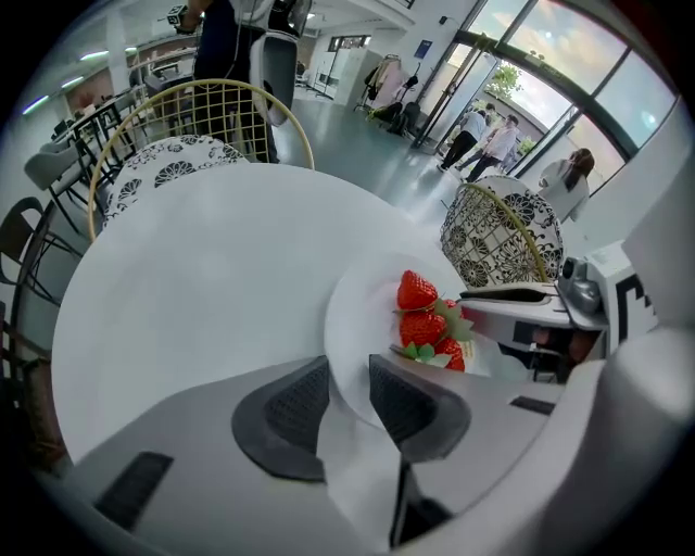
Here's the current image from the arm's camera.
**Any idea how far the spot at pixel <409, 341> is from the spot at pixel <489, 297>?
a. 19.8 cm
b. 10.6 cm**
b

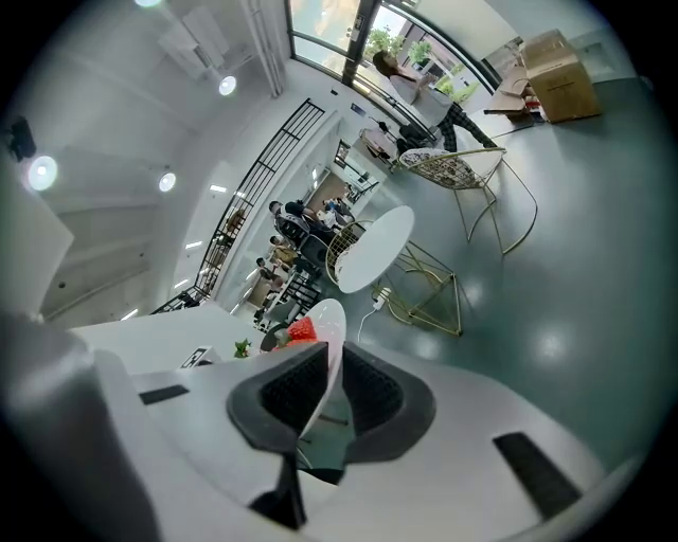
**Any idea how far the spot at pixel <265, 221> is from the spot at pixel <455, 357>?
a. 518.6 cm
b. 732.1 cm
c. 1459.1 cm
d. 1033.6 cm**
a

